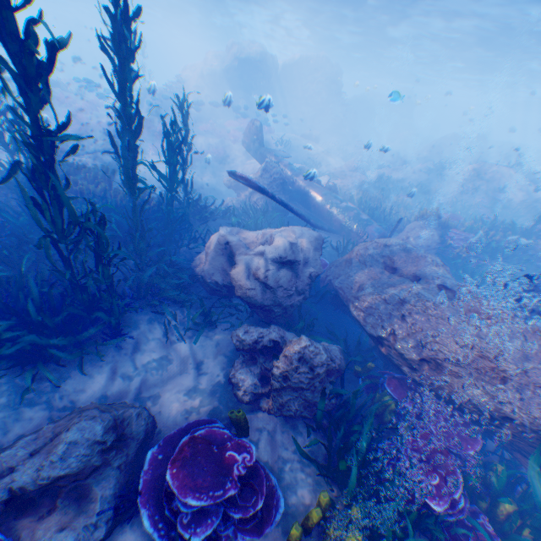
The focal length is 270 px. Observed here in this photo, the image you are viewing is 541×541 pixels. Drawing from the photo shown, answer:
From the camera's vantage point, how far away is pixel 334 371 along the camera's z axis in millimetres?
5434

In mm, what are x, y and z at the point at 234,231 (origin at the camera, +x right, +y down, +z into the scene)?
(-1064, -1164, 8008)

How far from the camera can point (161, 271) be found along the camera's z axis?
729 cm

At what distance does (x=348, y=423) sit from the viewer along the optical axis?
507cm

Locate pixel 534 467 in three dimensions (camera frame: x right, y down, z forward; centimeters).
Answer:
(407, 303, 417)

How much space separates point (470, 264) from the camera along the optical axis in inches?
456

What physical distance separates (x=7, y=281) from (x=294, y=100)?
110ft

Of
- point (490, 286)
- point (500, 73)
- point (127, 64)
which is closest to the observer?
point (127, 64)

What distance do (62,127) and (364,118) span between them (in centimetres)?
4581

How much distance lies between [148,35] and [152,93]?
72371 mm

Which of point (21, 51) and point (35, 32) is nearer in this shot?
point (35, 32)

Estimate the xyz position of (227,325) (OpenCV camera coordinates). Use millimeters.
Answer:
(-1110, 1418, 7035)

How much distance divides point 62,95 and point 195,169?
39.8ft

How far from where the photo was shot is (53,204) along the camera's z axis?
165 inches

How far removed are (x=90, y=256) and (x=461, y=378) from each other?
8011 millimetres

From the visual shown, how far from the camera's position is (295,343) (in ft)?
15.1

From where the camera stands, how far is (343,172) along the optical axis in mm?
21188

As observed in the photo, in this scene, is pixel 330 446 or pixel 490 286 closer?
pixel 330 446

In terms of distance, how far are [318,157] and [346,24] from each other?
16.0 metres

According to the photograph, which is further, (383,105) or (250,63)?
(383,105)

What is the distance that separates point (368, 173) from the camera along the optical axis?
83.6 ft

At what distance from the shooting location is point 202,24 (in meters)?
40.8

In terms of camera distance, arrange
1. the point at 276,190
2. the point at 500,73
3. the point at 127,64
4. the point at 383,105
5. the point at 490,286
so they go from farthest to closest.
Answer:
the point at 383,105, the point at 500,73, the point at 276,190, the point at 490,286, the point at 127,64
